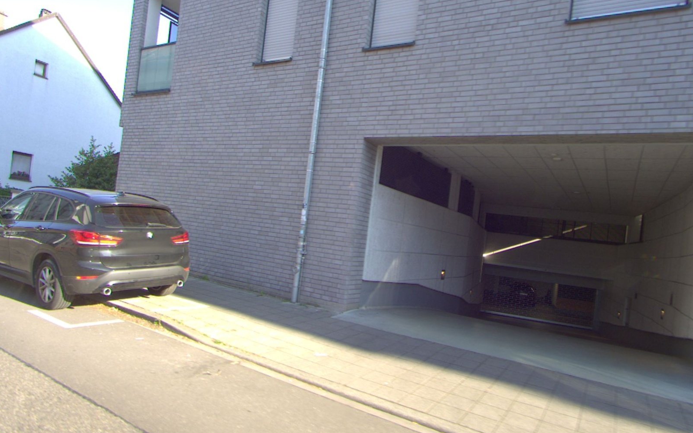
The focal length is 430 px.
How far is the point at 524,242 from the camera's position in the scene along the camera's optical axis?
775 inches

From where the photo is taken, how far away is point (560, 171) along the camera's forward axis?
9.80 meters

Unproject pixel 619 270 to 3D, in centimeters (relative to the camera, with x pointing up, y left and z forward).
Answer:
(-218, -1157, 1727)

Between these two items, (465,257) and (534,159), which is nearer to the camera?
(534,159)

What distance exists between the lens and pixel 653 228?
1332 cm

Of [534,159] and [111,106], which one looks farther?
[111,106]

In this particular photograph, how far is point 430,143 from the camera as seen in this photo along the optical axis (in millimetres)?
7352

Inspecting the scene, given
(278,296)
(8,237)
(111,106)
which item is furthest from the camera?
(111,106)

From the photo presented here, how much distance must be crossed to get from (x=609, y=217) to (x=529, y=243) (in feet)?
12.4

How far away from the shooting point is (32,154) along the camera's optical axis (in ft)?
83.1

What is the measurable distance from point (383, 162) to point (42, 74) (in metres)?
25.8

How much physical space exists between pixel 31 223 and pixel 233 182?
3.63 meters

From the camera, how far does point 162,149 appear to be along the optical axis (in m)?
10.7

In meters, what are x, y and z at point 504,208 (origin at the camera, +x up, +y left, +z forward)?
(0.36, -6.86, 18.16)

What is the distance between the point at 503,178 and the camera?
1176 centimetres

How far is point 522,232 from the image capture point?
2006cm

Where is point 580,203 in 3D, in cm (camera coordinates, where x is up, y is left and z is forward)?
(44, -833, 1471)

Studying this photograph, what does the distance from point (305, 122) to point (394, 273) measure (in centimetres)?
344

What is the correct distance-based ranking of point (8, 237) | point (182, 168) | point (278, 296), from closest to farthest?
point (8, 237) < point (278, 296) < point (182, 168)

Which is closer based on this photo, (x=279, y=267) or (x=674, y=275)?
(x=279, y=267)

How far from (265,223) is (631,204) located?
11.8m

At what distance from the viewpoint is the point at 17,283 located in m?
7.55

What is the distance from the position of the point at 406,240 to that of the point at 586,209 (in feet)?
34.4
